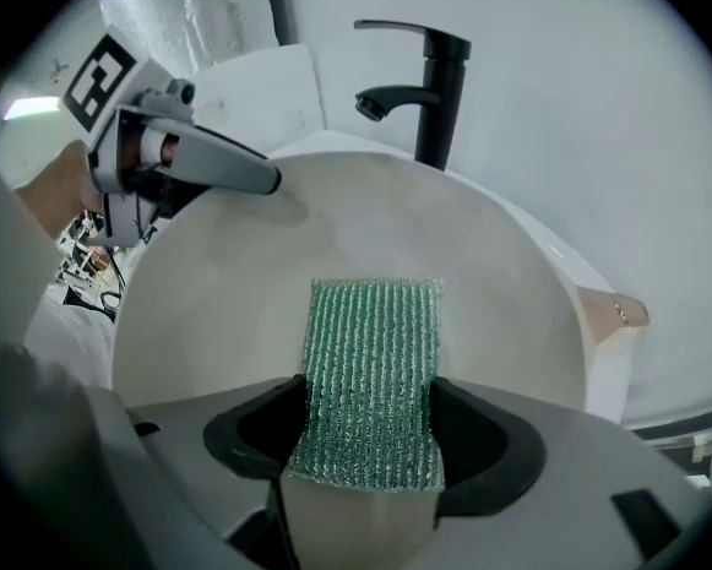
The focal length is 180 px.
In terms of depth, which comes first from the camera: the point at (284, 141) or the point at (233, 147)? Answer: the point at (233, 147)
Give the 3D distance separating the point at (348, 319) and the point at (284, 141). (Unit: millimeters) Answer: 491 millimetres
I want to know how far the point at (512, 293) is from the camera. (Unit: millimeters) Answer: 131 millimetres
